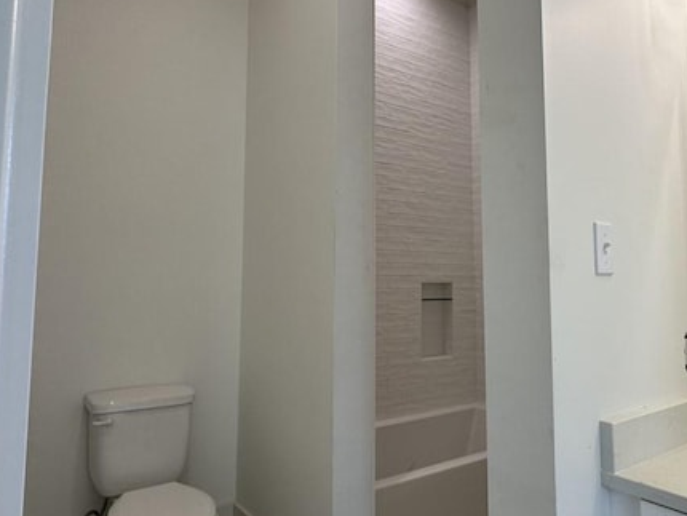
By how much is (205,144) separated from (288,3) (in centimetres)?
70

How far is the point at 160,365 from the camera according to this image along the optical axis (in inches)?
89.2

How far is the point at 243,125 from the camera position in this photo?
8.18 ft

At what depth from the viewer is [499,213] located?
1127mm

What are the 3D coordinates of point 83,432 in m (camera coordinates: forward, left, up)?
(2.12, 0.97, -0.65)

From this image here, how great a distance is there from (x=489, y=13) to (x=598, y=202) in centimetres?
48

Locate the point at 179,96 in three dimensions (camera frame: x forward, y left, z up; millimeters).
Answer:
(2339, 706, 703)

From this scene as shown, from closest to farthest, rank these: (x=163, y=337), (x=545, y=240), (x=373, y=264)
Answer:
(x=545, y=240) < (x=373, y=264) < (x=163, y=337)

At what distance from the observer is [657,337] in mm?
1322

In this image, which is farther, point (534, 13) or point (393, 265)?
point (393, 265)

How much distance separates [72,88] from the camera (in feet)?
6.92

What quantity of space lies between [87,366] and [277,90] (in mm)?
1309

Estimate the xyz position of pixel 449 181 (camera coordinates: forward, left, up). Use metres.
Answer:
(3.04, -0.61, 0.44)

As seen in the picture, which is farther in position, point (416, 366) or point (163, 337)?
point (416, 366)

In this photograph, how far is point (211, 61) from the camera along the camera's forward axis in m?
2.42

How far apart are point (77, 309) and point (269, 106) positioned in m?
1.10

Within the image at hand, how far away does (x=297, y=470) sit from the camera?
77.1 inches

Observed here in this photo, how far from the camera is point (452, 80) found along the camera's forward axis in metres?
3.12

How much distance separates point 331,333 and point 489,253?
2.55ft

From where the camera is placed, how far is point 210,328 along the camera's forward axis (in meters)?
2.38

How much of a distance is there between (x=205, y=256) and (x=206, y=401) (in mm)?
618

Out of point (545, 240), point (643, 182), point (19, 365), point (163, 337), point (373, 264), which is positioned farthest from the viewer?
point (163, 337)

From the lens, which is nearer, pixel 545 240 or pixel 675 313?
pixel 545 240
